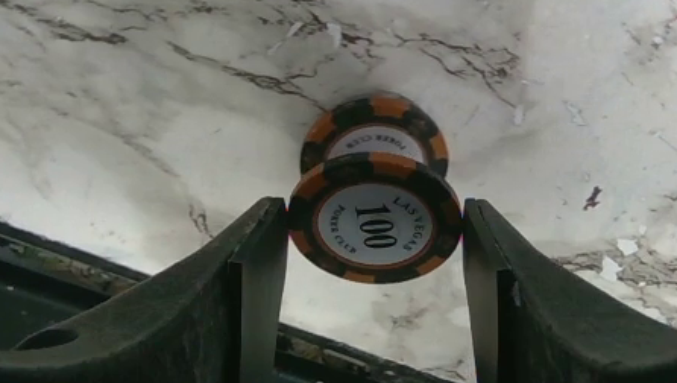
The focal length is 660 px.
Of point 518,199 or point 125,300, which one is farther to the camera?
point 518,199

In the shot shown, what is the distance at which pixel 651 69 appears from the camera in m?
0.166

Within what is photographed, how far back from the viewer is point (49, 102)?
0.171 metres

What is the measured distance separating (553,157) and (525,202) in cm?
1.8

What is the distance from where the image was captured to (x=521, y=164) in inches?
7.31

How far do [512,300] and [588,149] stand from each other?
0.108 meters

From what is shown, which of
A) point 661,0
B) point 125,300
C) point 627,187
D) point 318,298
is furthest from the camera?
point 318,298

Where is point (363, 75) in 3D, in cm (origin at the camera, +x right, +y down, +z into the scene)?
(0.7, -3.0, 16.6)

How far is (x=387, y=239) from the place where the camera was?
0.150m

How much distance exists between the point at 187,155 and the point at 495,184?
8.7 centimetres

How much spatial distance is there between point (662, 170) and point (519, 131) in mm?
48

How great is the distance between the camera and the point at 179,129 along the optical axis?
0.580 feet

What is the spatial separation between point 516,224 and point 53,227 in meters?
0.136

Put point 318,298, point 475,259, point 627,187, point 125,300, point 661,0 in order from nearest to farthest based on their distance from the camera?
point 125,300, point 475,259, point 661,0, point 627,187, point 318,298

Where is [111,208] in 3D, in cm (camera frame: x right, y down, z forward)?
(-6.3, 0.4, 19.3)

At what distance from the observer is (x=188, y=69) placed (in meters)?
0.165

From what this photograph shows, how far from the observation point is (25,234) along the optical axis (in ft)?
0.656

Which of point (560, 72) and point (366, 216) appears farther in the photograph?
point (560, 72)

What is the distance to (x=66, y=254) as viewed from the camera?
205 millimetres

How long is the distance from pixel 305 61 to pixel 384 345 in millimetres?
115

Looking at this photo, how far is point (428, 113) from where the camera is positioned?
17.4 centimetres

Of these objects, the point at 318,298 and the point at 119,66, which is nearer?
the point at 119,66

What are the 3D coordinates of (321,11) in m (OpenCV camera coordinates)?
(-0.004, -0.043, 0.155)
